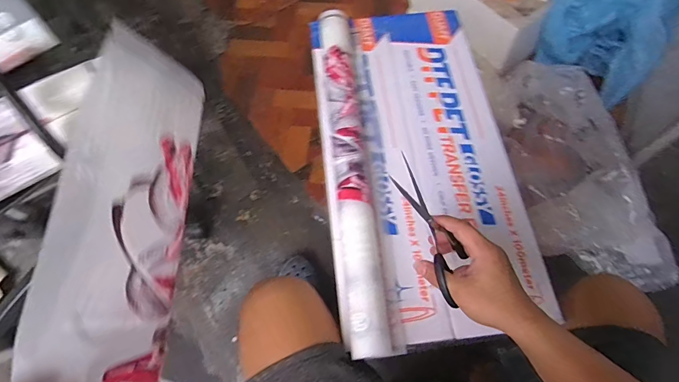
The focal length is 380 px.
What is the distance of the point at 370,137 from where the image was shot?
65.1 centimetres

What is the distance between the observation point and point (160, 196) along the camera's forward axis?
19.06 inches

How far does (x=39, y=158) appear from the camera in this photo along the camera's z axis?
487 millimetres

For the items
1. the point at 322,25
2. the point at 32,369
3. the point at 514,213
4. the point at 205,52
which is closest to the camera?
the point at 32,369

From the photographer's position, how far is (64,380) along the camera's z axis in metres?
0.39

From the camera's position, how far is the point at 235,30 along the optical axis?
1.45m

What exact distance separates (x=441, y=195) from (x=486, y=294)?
0.756 ft

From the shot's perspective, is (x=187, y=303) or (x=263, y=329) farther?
(x=187, y=303)

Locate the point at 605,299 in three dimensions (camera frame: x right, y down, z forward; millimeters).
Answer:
(363, 148, 506)

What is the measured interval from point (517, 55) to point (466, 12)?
21.8 cm

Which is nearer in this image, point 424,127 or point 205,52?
point 424,127

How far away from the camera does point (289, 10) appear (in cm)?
146.1

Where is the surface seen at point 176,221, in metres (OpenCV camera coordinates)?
(-0.210, 0.040, 0.503)

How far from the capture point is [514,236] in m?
0.56

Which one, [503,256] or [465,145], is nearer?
[503,256]

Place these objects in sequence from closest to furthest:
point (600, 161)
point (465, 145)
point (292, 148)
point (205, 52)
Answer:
point (465, 145), point (600, 161), point (292, 148), point (205, 52)

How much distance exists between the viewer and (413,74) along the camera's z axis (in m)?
0.71

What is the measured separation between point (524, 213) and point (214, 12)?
137.4 cm

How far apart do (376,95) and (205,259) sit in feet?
2.23

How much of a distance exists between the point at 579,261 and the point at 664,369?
36.9cm

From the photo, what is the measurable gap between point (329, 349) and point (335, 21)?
22.67 inches

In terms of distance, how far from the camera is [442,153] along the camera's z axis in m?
0.64

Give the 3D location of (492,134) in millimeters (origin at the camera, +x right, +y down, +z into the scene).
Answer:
(263, -97, 645)
